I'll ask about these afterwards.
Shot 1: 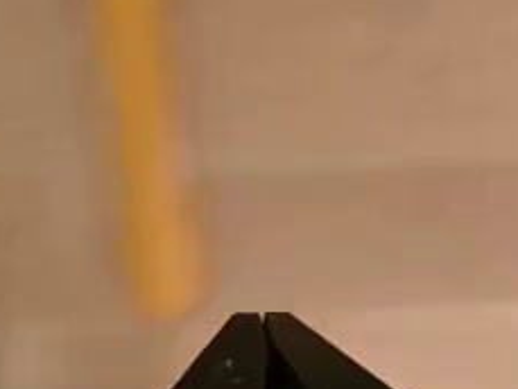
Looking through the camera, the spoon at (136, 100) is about 17.3 cm away.
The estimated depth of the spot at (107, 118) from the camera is 17.5 cm.
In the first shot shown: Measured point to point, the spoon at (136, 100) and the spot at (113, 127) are 0.9 cm apart.
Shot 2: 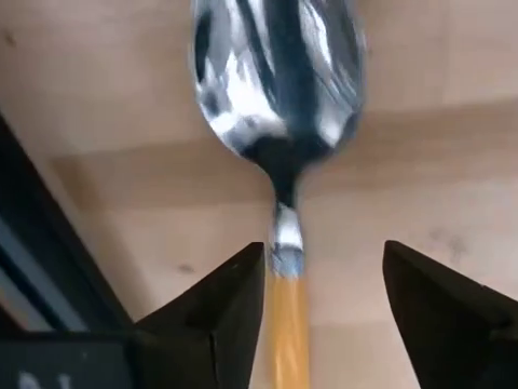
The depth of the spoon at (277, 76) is 8.5 cm.
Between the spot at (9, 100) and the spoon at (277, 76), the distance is 7.8 cm.
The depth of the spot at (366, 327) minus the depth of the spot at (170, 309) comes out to 8.8 cm.
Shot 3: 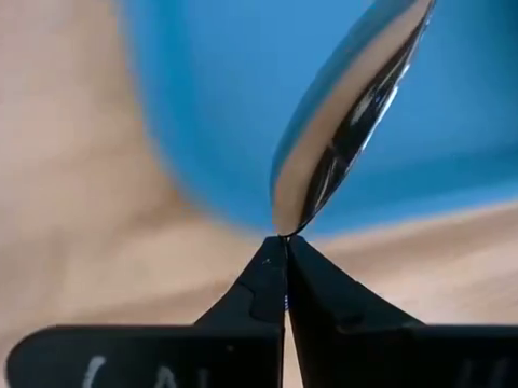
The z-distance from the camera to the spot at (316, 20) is 14.9 cm.
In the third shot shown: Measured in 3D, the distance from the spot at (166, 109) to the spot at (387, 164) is 11.1 cm.
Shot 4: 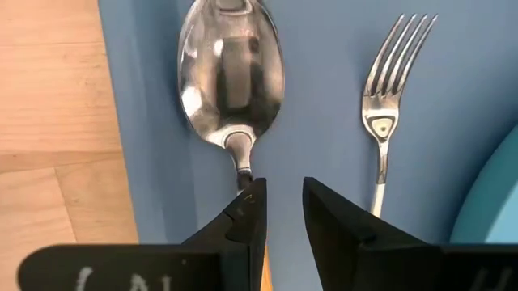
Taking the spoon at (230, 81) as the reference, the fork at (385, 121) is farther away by 2.6 cm.
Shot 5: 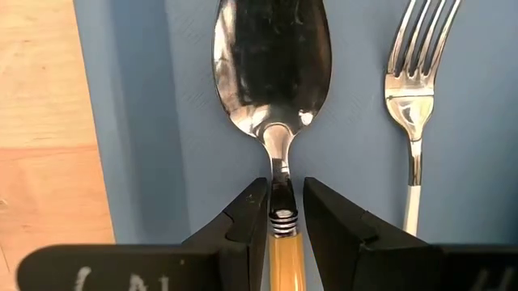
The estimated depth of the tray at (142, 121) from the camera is 9.9 cm.
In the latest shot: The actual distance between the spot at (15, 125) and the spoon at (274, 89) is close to 9.5 cm.
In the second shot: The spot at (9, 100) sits 10.6 cm from the camera.
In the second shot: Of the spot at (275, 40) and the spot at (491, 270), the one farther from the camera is the spot at (491, 270).
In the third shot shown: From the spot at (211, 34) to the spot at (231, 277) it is 11.6 cm.
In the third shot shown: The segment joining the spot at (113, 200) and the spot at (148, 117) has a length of 4.0 cm.
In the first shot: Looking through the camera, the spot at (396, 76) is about 17.6 cm away.
